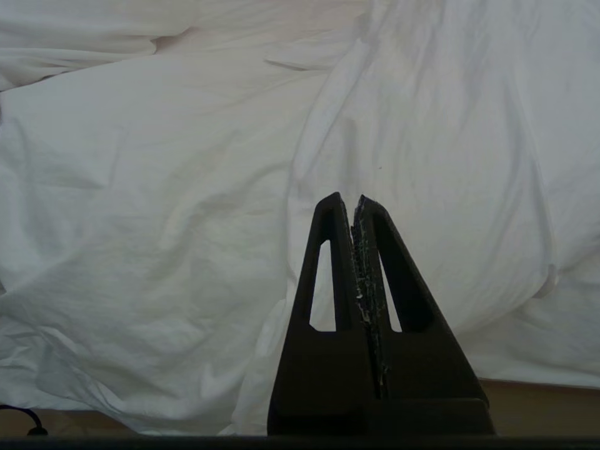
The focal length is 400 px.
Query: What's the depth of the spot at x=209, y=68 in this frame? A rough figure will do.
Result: 21 in
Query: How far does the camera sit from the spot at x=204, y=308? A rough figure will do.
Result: 16 in
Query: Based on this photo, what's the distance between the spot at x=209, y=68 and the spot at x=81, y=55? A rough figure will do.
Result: 7 in
